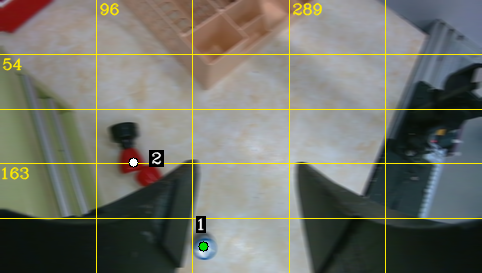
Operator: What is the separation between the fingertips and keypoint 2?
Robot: About 0.278 metres.
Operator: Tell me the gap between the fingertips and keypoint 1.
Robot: About 0.229 metres from keypoint 1.
